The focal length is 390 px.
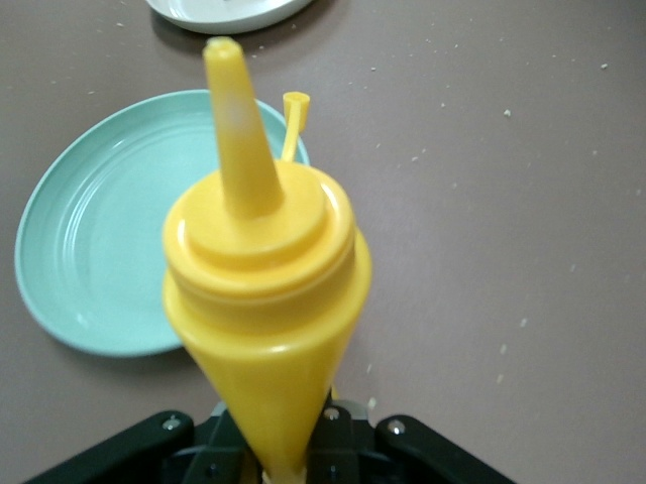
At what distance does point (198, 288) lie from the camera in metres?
0.075

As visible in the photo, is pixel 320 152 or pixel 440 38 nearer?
pixel 320 152

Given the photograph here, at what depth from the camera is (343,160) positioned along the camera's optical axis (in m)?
0.284

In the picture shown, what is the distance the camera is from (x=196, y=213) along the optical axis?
7.9 cm

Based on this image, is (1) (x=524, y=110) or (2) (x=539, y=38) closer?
(1) (x=524, y=110)

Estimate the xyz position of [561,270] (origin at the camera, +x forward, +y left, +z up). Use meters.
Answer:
(0.226, -0.138, -0.016)

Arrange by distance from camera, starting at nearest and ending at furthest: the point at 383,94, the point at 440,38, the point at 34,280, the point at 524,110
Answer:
1. the point at 34,280
2. the point at 524,110
3. the point at 383,94
4. the point at 440,38

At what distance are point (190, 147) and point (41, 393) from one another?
0.190 m

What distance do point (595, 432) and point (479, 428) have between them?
54 millimetres

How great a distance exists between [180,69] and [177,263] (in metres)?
0.339

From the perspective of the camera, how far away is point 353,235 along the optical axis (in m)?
0.084

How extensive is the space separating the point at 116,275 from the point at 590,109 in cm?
34.9

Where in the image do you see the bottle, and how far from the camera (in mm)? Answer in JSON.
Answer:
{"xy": [264, 282], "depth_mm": 73}

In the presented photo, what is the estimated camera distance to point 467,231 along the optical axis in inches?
9.67

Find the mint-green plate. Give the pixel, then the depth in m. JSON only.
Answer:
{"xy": [102, 252], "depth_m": 0.268}

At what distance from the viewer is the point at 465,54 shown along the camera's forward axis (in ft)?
1.040

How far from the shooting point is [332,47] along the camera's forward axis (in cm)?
34.2

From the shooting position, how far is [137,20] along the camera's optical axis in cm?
39.7

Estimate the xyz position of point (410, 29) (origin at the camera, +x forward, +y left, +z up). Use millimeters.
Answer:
(340, -74, 188)
